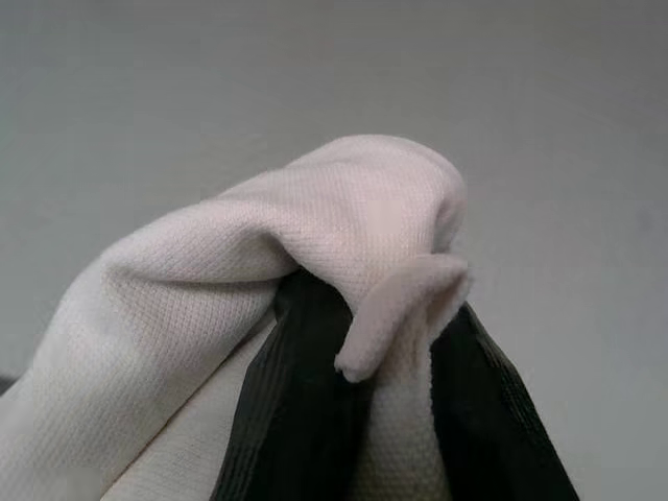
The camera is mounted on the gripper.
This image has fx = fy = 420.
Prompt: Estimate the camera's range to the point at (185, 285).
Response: 74 mm.

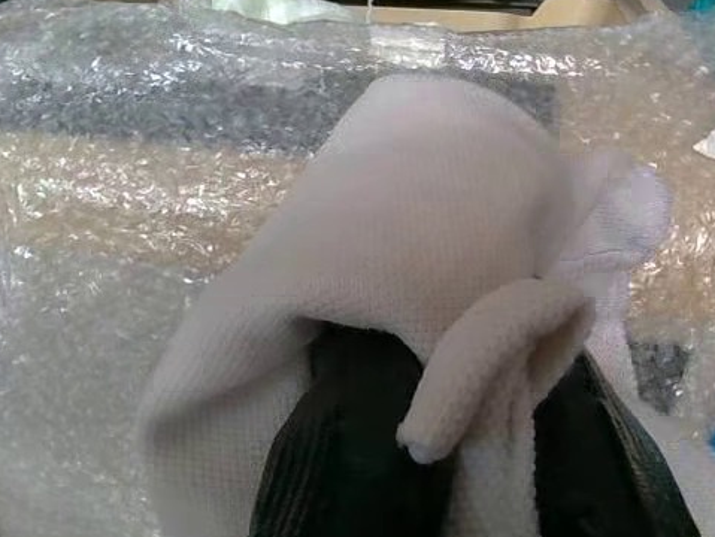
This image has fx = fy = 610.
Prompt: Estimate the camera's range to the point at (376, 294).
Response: 67 mm.

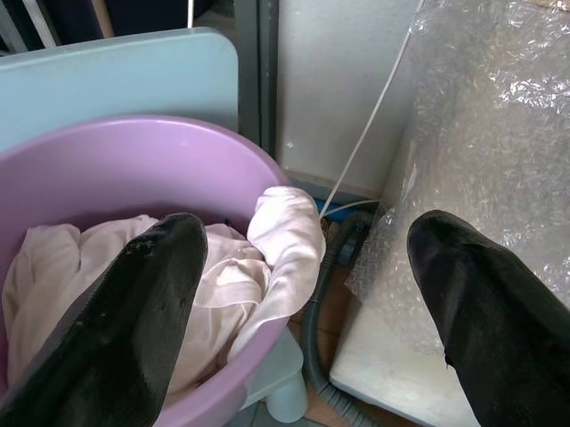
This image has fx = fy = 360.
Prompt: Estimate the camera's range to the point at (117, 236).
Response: 394 mm.

